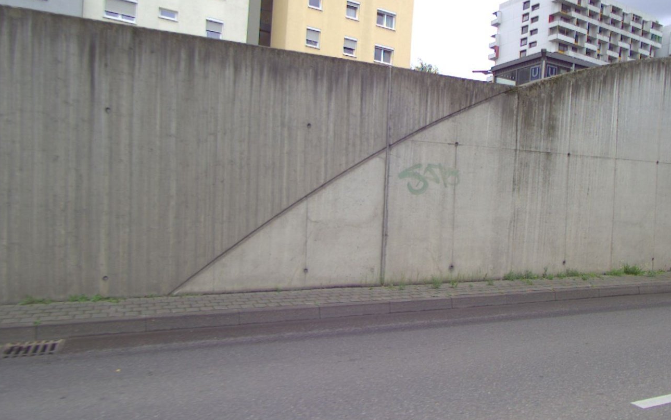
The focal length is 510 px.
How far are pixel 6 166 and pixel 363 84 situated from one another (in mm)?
4573

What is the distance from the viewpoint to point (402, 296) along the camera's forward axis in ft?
23.1

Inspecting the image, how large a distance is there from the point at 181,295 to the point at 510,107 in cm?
607

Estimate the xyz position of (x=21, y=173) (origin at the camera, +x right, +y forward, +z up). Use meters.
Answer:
(-3.55, 6.17, 0.40)

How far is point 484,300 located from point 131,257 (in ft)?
15.9

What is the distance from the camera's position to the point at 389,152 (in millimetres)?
7881

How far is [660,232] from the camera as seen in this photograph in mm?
10388

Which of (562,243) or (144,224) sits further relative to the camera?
(562,243)

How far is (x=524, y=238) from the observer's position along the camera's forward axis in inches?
354

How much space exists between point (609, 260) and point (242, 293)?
286 inches

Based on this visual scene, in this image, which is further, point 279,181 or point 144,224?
point 279,181

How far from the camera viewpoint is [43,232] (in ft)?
20.6

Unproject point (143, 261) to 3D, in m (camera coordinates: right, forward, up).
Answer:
(-2.39, 6.69, -0.62)

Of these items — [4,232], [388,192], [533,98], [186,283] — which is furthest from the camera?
[533,98]

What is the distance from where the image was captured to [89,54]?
20.9 ft

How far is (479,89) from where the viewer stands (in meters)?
8.43

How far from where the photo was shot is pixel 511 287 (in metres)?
7.79

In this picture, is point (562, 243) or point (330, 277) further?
point (562, 243)

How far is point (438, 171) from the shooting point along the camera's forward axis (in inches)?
323

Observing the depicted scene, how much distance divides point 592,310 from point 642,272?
3.40 metres

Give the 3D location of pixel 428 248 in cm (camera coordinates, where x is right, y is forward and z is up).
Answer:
(152, 822, -60)

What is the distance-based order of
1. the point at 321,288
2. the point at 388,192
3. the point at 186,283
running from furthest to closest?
1. the point at 388,192
2. the point at 321,288
3. the point at 186,283

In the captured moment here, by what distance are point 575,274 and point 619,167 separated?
2566mm
